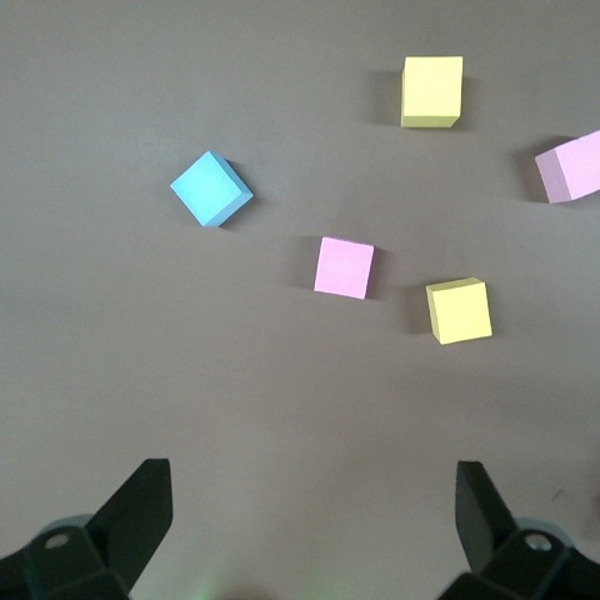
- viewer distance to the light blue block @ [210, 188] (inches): 22
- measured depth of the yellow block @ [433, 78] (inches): 20
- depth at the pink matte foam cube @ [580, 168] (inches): 21
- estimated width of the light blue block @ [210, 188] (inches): 3
